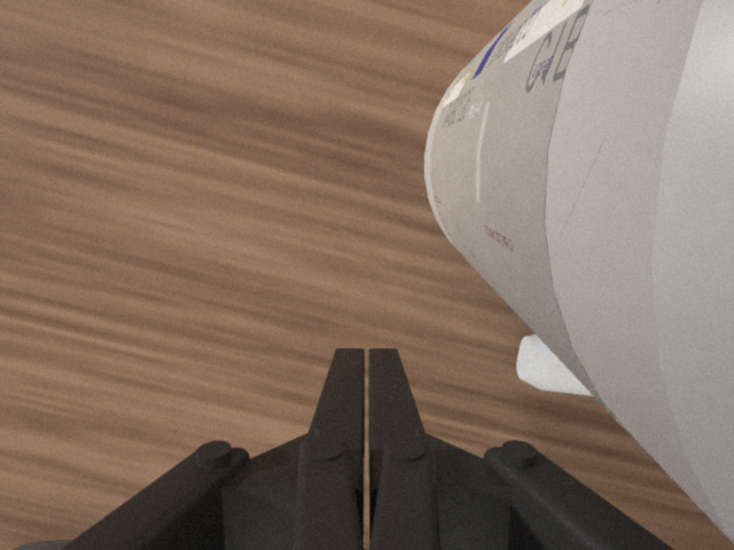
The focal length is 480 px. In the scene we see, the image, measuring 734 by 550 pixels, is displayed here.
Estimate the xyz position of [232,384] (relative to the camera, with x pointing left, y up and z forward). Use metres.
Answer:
(0.042, -0.034, 0.148)

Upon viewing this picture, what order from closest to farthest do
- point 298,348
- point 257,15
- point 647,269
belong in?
1. point 647,269
2. point 257,15
3. point 298,348

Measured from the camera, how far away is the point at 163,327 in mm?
144

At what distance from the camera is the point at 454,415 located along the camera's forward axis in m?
0.150

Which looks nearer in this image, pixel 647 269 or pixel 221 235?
pixel 647 269

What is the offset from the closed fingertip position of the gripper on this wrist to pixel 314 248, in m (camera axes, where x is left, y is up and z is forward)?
(0.015, 0.037, 0.022)

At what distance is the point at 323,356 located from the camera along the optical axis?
0.146 metres

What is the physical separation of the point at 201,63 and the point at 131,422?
11.0 centimetres

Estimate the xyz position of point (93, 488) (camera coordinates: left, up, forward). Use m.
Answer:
(0.090, -0.070, 0.158)

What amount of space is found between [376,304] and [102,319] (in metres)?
0.082

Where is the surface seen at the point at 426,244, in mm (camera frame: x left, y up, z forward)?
(-17, 9, 137)

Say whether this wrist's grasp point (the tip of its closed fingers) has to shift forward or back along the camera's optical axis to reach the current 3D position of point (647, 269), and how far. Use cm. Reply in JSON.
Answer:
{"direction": "back", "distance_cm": 9.1}

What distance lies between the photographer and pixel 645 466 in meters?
0.154

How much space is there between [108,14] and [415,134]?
0.086 meters

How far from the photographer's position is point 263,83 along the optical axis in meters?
0.128

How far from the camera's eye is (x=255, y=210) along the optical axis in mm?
136

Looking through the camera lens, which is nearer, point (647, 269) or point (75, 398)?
point (647, 269)

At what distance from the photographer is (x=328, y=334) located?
0.144 meters

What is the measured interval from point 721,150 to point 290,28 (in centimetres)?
12.4

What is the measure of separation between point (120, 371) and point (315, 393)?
6.0 centimetres

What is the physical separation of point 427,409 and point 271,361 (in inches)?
1.99

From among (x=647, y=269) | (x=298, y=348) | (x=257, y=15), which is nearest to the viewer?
(x=647, y=269)

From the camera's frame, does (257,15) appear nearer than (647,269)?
No

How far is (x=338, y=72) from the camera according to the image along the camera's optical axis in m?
0.127

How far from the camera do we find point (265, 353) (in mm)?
146

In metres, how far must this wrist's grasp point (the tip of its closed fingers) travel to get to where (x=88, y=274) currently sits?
0.090
